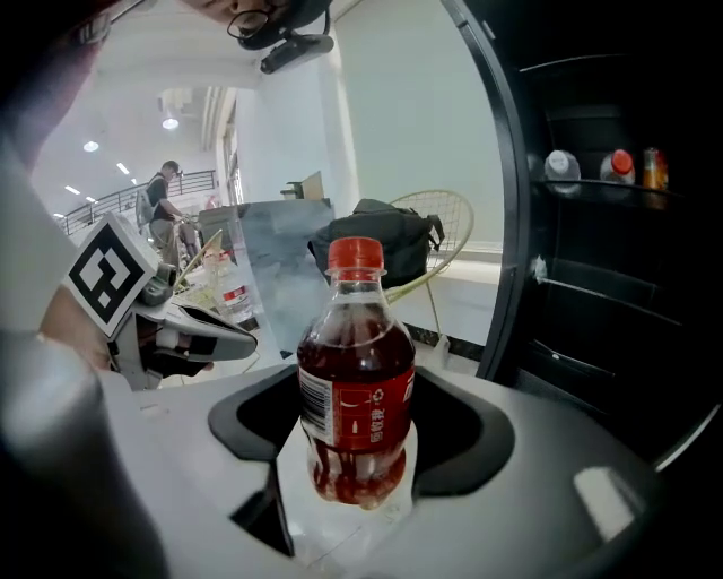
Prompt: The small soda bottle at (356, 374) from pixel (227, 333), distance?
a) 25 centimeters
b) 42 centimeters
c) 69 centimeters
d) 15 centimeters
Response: d) 15 centimeters

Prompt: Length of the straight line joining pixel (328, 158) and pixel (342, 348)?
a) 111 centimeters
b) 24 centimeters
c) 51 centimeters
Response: a) 111 centimeters

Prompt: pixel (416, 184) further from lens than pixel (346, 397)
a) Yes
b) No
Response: a) Yes

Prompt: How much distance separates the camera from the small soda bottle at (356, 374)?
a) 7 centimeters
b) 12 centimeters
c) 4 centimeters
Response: a) 7 centimeters

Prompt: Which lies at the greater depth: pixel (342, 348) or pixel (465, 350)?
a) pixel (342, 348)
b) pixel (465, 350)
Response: b) pixel (465, 350)

